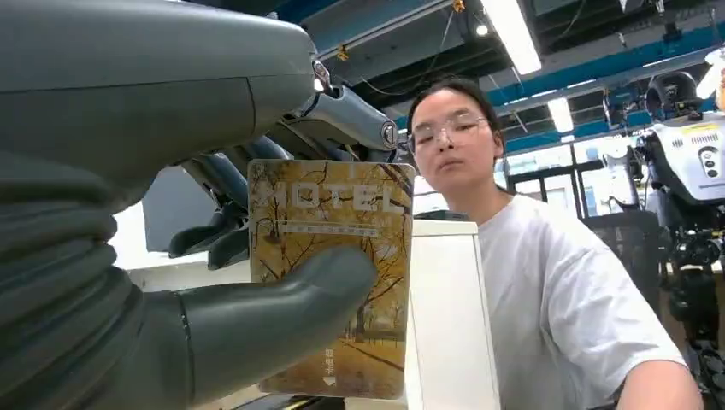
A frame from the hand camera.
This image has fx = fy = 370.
Input: I want to know how far the surface at (663, 205) is from the camera. In metres, please. Answer in a sentence.
Output: By my estimate, the surface at (663, 205) is 1.59 metres from the camera.
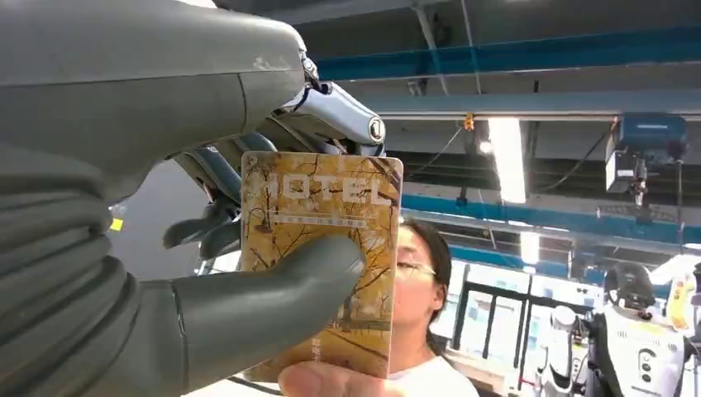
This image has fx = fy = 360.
Input: I want to know how far the surface at (669, 148) is from the camera. In metres, please. Answer in a sentence.
Output: By my estimate, the surface at (669, 148) is 1.70 metres from the camera.
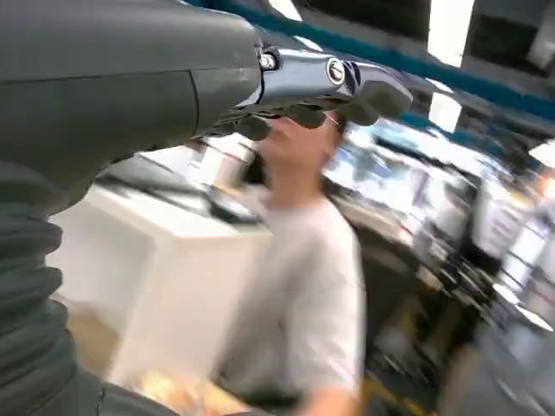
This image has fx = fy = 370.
Input: I want to know how far the surface at (255, 304) is from the camera. In metres, please. Answer in a sentence.
Output: By my estimate, the surface at (255, 304) is 0.61 metres from the camera.
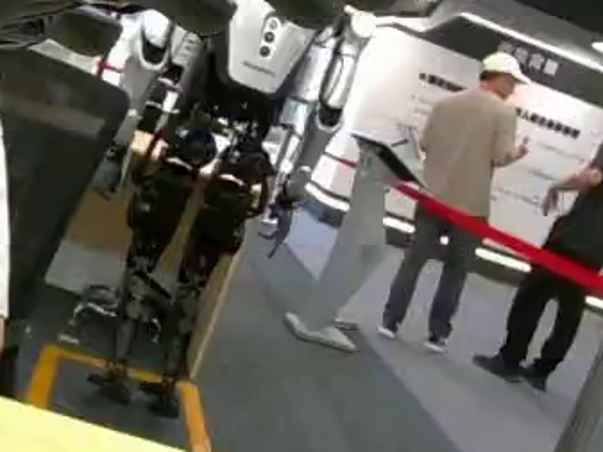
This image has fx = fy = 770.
Input: I want to know how far the surface at (201, 247) is from the camera. In metres, please. Answer in a sentence.
Output: By my estimate, the surface at (201, 247) is 2.30 metres from the camera.
